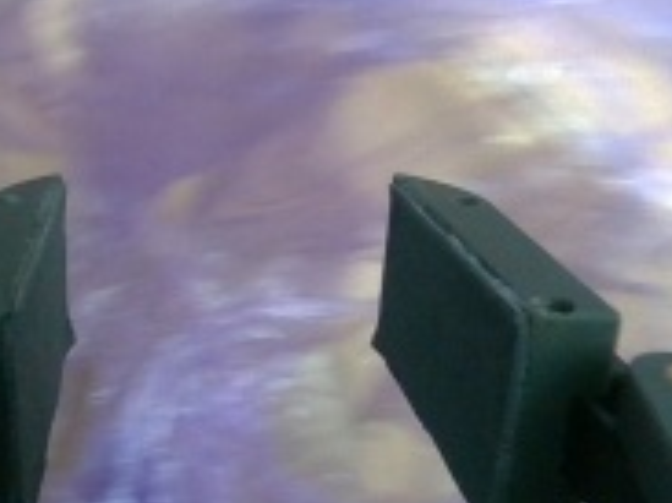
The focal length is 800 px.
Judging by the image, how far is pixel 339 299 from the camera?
242mm

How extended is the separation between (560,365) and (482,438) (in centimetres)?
1.2

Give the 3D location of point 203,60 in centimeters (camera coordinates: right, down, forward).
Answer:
(-4.1, -5.9, 24.1)

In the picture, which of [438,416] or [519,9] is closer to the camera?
[438,416]

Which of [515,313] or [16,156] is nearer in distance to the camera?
[515,313]

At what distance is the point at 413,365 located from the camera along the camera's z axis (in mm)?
112

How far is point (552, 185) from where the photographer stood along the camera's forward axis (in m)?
0.267

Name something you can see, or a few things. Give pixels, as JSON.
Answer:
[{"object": "bag", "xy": [262, 45]}]

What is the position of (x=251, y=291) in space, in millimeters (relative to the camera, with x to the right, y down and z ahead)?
(-25, 12, 236)

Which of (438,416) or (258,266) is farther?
(258,266)

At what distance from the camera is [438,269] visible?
9.9 cm

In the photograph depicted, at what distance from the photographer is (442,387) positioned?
0.099 m

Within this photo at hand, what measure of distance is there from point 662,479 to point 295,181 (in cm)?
18.5

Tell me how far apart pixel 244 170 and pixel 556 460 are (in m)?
0.170

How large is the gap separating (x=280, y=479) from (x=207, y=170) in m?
0.091

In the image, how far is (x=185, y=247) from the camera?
234mm

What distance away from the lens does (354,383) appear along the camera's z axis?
239 mm

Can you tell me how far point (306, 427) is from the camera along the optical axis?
0.768ft
